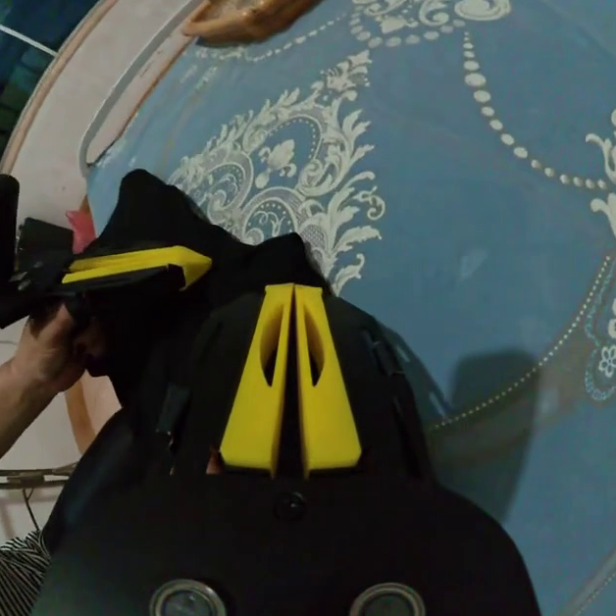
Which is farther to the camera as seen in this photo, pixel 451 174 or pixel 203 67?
pixel 203 67

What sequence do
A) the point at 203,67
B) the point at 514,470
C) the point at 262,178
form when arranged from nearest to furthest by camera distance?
the point at 514,470 < the point at 262,178 < the point at 203,67

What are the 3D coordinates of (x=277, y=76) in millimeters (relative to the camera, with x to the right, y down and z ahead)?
(-53, -449, 421)

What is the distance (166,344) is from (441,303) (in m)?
0.360

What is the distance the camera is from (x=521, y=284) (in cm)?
21.1

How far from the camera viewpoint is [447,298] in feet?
0.807

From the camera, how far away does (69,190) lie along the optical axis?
108.94 inches

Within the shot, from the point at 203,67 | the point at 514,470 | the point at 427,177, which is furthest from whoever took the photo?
the point at 203,67

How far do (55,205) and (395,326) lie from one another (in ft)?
15.352

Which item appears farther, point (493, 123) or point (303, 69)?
point (303, 69)

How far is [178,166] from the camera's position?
0.524 meters

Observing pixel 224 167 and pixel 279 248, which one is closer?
pixel 279 248

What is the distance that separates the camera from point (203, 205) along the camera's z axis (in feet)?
1.473

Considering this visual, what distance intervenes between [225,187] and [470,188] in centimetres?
36.9

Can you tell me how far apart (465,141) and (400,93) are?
0.122 metres

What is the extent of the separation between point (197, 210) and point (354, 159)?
29.2 centimetres

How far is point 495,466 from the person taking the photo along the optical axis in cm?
19.6

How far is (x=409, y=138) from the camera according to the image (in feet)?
0.930

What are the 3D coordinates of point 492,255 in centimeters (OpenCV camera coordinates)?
(17.7, -4.8, 22.8)

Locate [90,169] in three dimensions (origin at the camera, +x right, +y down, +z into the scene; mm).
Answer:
(-886, -568, 827)

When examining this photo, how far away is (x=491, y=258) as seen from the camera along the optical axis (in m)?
0.228

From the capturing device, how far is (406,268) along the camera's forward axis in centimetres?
27.0

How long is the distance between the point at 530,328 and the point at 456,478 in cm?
15.2
